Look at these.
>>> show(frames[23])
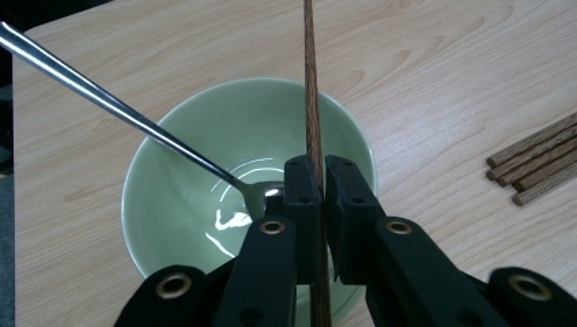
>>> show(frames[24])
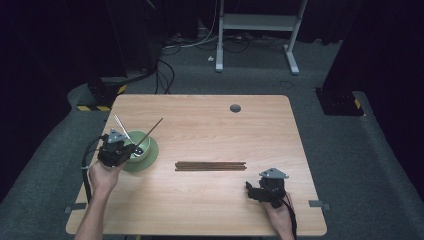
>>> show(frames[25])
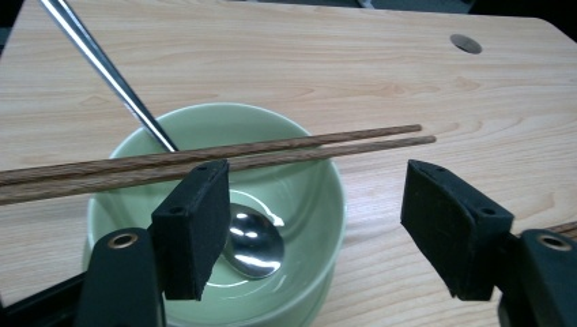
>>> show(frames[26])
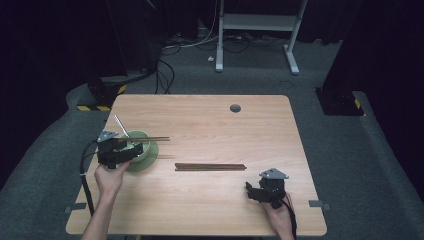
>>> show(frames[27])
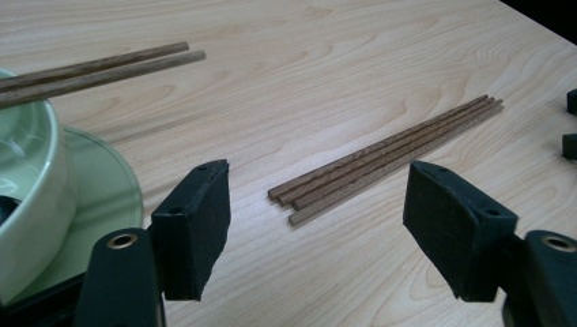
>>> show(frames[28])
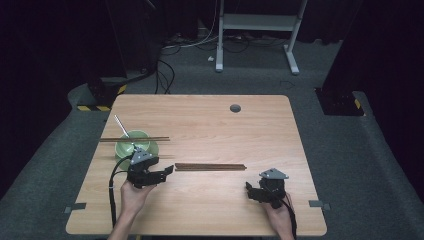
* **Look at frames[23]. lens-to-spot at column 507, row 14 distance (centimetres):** 27.6
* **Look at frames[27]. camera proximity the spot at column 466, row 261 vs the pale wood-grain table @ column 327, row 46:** spot at column 466, row 261
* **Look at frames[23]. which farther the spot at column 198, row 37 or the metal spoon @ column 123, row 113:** spot at column 198, row 37
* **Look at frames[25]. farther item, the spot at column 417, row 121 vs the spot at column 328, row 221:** spot at column 417, row 121
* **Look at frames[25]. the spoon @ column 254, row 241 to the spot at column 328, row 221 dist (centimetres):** 4.6
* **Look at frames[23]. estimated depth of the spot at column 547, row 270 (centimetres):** 17.2
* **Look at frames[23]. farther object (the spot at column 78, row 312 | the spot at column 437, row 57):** spot at column 437, row 57
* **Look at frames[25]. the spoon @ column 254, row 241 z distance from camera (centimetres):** 17.2
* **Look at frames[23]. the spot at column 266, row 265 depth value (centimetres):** 6.0
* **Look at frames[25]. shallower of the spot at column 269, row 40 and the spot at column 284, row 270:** spot at column 284, row 270
